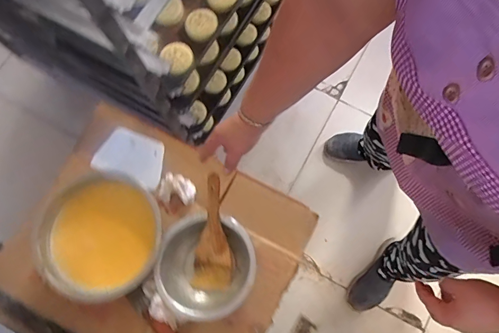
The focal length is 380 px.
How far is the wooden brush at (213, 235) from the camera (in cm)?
72.0
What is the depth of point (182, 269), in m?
0.68
